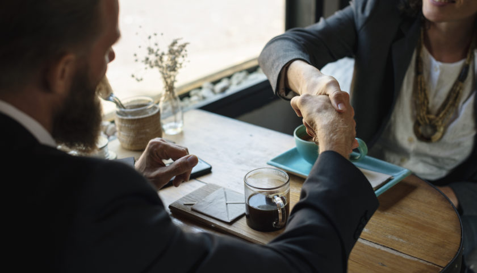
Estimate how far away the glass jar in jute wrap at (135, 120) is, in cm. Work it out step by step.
Edge pixels: (138, 96), (138, 151)
Real size ≈ 18.8 cm
Size in pixels = 151 − 96 = 55 px
Focal length ≈ 410 px
Distance = focal length × real size / size in pixels = 410 × 18.8 / 55 = 140.1 cm
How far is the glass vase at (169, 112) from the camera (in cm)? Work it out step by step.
Edge pixels: (168, 89), (174, 135)
Real size ≈ 17.7 cm
Size in pixels = √((174 − 168)² + (135 − 89)²) = 46 px
Distance = focal length × real size / size in pixels = 410 × 17.7 / 46 = 157.8 cm
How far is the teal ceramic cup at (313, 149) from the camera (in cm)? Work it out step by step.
Edge pixels: (293, 134), (367, 153)
Real size ≈ 22.7 cm
Size in pixels = √((367 − 293)² + (153 − 134)²) = 76 px
Distance = focal length × real size / size in pixels = 410 × 22.7 / 76 = 122.5 cm
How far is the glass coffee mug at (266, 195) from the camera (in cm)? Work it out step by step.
Edge pixels: (266, 167), (266, 232)
Real size ≈ 15.1 cm
Size in pixels = 232 − 167 = 65 px
Distance = focal length × real size / size in pixels = 410 × 15.1 / 65 = 95.2 cm
